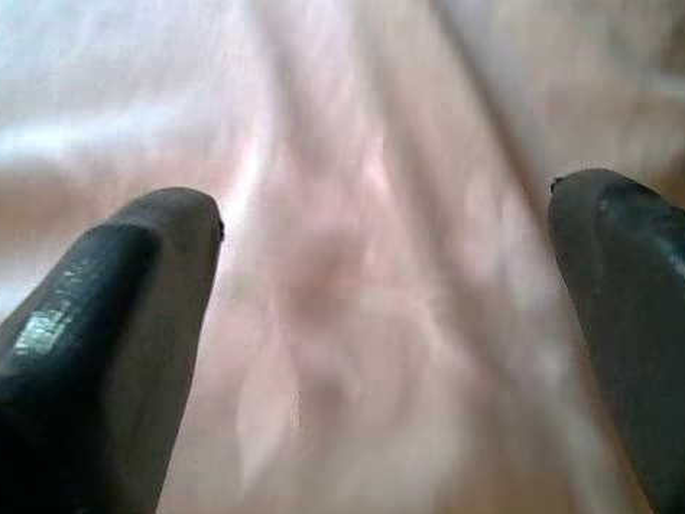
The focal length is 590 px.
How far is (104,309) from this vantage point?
6.3 centimetres

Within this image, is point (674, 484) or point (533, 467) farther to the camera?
point (533, 467)

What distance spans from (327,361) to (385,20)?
12.8 centimetres

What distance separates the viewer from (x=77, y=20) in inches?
10.27

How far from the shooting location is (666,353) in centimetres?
6.6

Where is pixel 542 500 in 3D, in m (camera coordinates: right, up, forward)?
(0.049, -0.060, 0.140)

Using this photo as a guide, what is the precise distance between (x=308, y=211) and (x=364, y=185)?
0.019m

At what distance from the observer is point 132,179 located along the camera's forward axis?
204mm

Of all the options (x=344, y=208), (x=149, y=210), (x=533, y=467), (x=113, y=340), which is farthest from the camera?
(x=344, y=208)

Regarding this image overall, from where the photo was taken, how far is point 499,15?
20.4cm

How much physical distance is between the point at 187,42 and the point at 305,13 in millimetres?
50

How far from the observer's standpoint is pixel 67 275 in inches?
2.65

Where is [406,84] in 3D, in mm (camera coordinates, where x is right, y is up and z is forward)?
(21, 58, 192)

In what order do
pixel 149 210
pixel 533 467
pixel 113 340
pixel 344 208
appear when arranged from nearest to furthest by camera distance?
pixel 113 340 → pixel 149 210 → pixel 533 467 → pixel 344 208

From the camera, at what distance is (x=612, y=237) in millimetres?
77

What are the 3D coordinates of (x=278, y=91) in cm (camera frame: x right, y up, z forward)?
(-2.3, 6.0, 21.0)

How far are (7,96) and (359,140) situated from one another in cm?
15.3

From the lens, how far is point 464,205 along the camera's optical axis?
166mm

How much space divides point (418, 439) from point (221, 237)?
72 mm

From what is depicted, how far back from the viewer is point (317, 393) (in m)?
0.154

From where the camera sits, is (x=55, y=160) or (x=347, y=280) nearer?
(x=347, y=280)

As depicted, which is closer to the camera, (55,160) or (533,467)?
(533,467)

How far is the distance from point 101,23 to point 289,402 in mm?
195
